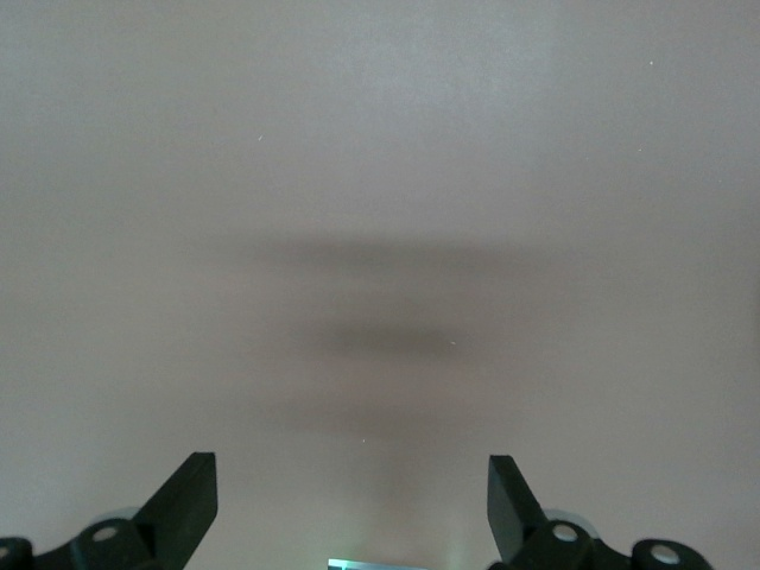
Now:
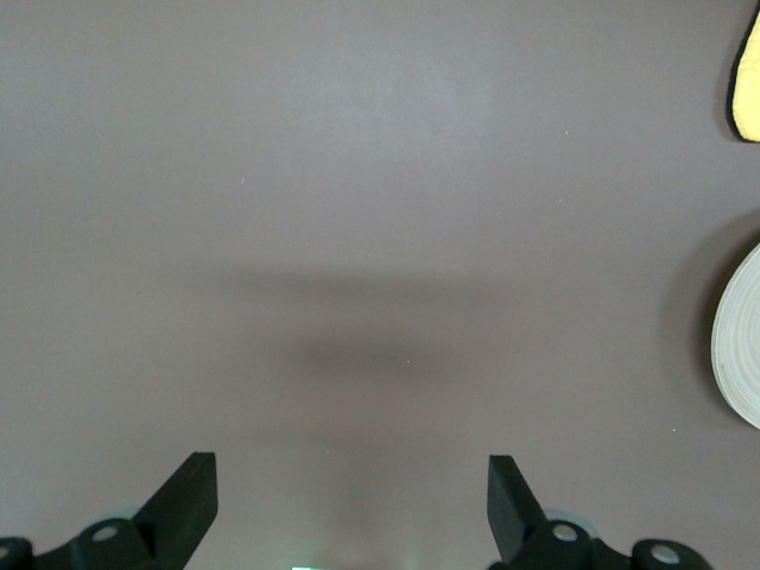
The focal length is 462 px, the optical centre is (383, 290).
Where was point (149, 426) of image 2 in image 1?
[172, 411]
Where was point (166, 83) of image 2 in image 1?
[168, 23]
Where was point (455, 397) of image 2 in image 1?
[507, 381]
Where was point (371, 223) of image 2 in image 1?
[409, 182]
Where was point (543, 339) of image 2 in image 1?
[613, 315]
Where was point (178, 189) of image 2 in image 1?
[188, 149]
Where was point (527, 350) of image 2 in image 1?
[594, 329]
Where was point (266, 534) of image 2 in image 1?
[300, 525]
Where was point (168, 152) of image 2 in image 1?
[174, 106]
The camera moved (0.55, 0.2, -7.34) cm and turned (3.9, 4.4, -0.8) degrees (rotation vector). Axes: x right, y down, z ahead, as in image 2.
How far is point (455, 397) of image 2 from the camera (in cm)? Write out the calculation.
Same point in image 1: (507, 381)
Lens distortion: small
Without the rotation = (507, 381) rotated by (-3.9, -4.4, 0.8) degrees = (470, 414)
Parallax in y = 414 − 397 = 17 px
Pixels from centre = 414 − 290 = 124 px
Depth = (focal length × move down − pixels from centre × move ahead) / parallax = (462 × 0.2 − 124 × (-7.34)) / 17 = (92.4 − (-910.16)) / 17 = 1002.56 / 17 = 59.0 cm
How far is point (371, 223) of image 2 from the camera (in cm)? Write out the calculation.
Same point in image 1: (409, 182)
Lens distortion: small
Without the rotation = (409, 182) rotated by (-3.9, -4.4, 0.8) degrees = (375, 215)
Parallax in y = 215 − 223 = -8 px, too small to triangulate
Estimated depth ≈ 53.7 cm
